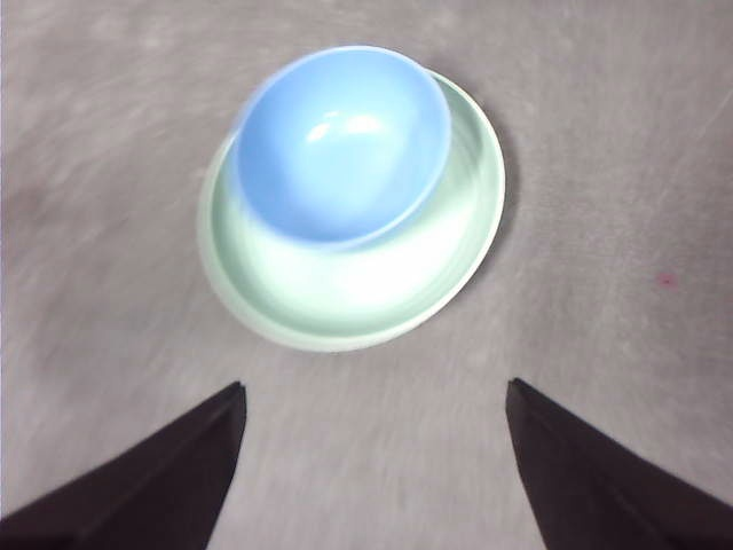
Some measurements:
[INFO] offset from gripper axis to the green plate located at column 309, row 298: left: 4 cm and down: 7 cm
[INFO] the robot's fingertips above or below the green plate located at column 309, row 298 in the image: below
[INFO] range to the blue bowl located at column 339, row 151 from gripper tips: 28 cm
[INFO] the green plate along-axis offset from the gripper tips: 21 cm
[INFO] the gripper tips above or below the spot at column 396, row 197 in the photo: below
